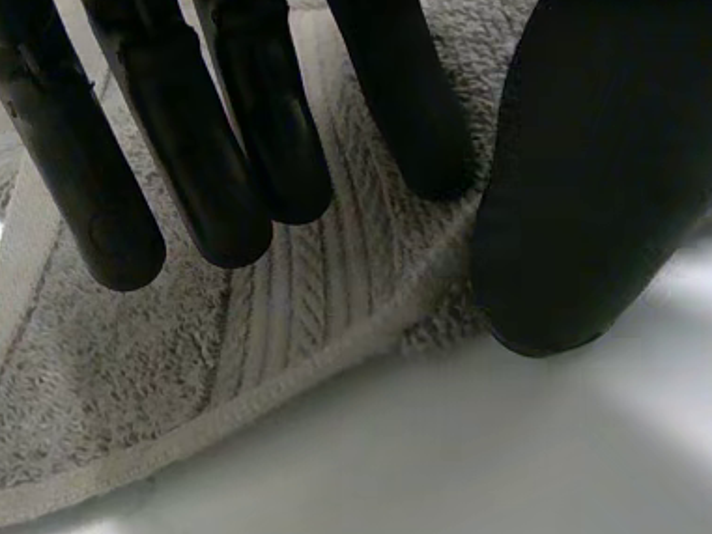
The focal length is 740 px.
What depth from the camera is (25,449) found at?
12.7 centimetres

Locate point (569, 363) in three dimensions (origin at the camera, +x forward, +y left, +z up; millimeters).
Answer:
(107, -31, -14)

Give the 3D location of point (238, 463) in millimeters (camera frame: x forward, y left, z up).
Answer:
(112, 18, -30)

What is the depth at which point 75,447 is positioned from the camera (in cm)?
12.5

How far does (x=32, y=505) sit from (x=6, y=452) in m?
0.013

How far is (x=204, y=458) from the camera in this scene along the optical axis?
0.115 metres

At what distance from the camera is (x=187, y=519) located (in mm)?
107

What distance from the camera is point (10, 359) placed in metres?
0.143

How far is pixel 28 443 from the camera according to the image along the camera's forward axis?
0.127 m

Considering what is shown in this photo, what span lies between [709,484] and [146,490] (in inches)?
3.17

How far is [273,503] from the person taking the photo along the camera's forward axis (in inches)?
4.12

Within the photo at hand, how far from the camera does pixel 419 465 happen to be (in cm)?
10.1

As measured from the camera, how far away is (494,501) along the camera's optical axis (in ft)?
0.307

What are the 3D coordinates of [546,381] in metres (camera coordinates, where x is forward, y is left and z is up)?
(0.105, -0.027, -0.016)
